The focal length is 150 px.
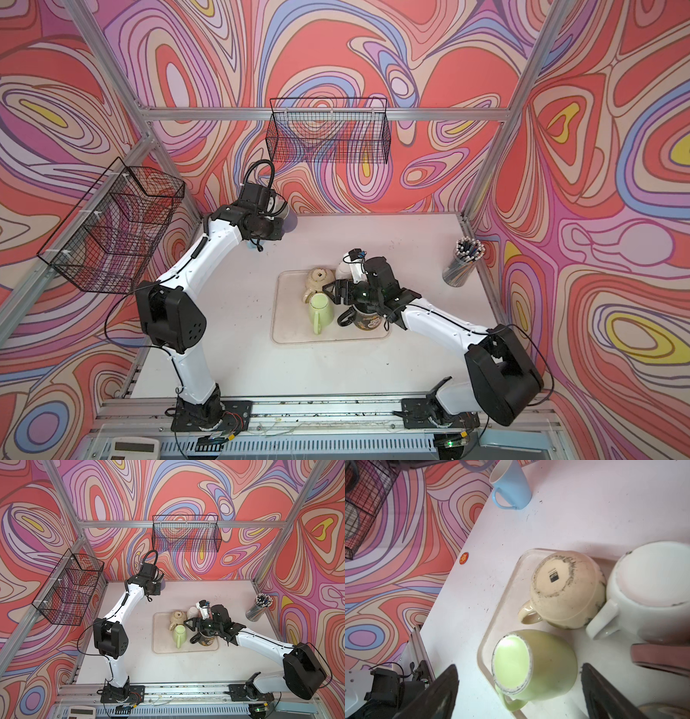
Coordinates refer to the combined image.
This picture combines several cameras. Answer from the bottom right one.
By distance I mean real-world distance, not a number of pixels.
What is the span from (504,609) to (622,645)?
0.724 feet

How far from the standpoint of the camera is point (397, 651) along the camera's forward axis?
61.2 centimetres

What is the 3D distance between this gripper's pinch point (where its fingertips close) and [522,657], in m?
0.059

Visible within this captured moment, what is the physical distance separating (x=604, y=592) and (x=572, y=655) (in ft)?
0.308

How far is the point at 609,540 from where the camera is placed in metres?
0.243

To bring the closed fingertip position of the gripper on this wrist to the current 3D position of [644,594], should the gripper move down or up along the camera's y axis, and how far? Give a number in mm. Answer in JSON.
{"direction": "up", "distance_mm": 46}

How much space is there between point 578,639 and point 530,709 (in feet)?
0.419

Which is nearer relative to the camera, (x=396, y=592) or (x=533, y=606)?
(x=533, y=606)

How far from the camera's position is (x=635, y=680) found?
16.8cm

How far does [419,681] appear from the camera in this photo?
0.395 metres

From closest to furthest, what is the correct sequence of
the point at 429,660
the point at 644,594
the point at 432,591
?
the point at 644,594, the point at 429,660, the point at 432,591

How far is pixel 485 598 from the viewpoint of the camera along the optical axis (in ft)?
1.298

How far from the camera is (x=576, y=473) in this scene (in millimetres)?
347

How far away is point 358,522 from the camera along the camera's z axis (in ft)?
1.417

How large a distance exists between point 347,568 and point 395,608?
0.184m

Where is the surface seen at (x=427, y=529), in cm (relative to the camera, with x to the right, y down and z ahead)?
(-35.2, -22.1, 56.5)

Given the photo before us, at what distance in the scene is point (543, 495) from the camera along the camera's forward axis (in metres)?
0.392

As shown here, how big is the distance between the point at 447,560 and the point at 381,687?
46.0 cm

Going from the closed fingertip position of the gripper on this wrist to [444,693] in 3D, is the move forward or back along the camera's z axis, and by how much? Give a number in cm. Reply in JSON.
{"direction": "back", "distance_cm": 1.7}

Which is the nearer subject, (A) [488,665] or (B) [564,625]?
(B) [564,625]

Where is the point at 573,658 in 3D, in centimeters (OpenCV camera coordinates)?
(7.8, 9.1, 20.3)

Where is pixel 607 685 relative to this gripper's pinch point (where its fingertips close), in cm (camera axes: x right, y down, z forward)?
(4.6, -0.6, -2.3)

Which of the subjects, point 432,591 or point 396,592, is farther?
point 432,591

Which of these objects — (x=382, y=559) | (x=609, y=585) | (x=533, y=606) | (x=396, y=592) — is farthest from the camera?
(x=396, y=592)

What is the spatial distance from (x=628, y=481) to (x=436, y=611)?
64.0cm

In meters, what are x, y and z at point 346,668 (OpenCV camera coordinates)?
(-0.619, 0.268, 0.520)

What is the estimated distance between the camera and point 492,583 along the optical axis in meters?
0.399
